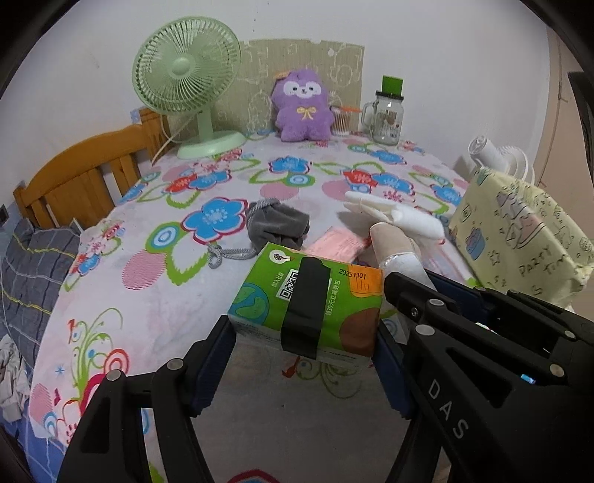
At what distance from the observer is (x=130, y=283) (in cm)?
18.5

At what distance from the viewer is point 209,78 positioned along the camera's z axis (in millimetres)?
297

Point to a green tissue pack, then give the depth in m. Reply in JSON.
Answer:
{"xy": [316, 297], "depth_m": 0.113}

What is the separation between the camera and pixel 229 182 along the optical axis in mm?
330

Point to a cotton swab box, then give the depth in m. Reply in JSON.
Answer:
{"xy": [341, 118], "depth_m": 0.499}

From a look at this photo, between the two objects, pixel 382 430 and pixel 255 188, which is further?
pixel 255 188

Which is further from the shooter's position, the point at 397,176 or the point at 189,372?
the point at 397,176

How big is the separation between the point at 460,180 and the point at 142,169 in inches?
34.52

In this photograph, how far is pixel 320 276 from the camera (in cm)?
12.3

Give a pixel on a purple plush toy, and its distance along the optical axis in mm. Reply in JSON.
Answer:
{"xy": [303, 106], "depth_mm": 436}

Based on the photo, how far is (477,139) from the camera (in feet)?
1.712

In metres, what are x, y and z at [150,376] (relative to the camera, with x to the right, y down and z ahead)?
(-0.060, 0.047, 0.068)

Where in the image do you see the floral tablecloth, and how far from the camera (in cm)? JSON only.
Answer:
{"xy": [147, 297], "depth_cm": 17.5}

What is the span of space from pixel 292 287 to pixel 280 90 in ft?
1.748

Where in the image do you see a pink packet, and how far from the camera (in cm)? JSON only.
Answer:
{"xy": [338, 243], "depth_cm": 20.9}

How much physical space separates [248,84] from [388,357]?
0.663 metres

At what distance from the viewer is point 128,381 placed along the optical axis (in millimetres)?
63

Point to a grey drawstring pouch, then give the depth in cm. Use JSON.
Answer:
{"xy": [276, 222], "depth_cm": 20.0}

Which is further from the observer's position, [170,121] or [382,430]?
[170,121]

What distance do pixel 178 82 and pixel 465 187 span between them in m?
0.584

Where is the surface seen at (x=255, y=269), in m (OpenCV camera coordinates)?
(-0.024, 0.006, 0.122)

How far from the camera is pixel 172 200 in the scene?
29.8cm

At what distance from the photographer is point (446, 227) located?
0.252 m
